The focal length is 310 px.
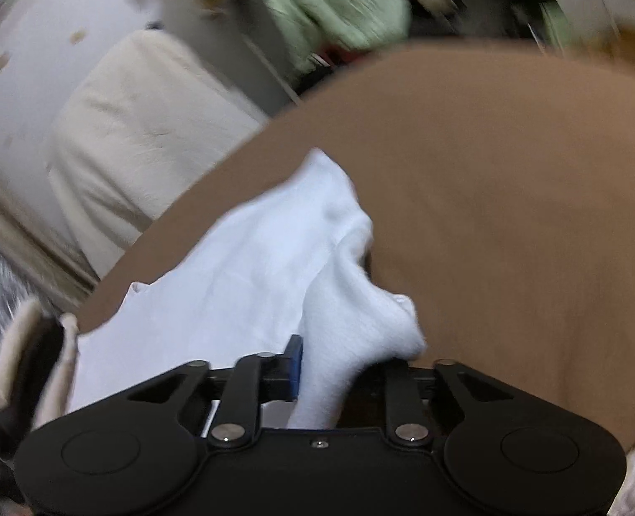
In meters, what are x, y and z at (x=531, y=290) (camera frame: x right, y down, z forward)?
(0.097, 0.013, 0.118)

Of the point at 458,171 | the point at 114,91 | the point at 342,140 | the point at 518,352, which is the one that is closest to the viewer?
the point at 518,352

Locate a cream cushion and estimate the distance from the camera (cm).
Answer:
(135,127), 76.6 cm

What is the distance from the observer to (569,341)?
0.312 ft

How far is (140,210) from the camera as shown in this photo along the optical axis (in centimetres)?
81.3

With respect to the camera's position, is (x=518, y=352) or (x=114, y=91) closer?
(x=518, y=352)

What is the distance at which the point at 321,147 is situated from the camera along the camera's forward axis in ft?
1.187

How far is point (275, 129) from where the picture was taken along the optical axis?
0.566 m

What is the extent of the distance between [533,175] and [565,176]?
22mm

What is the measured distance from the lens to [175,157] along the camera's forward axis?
2.702 ft

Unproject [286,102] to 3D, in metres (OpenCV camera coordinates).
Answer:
(-0.108, -0.539, 0.994)

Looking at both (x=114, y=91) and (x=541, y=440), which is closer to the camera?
(x=541, y=440)

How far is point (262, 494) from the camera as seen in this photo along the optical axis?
40mm

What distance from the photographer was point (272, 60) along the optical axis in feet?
2.836

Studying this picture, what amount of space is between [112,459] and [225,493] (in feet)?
0.076

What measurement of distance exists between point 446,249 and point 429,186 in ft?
0.197

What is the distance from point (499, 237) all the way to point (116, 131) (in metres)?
0.996

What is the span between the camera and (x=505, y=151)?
18.2 centimetres
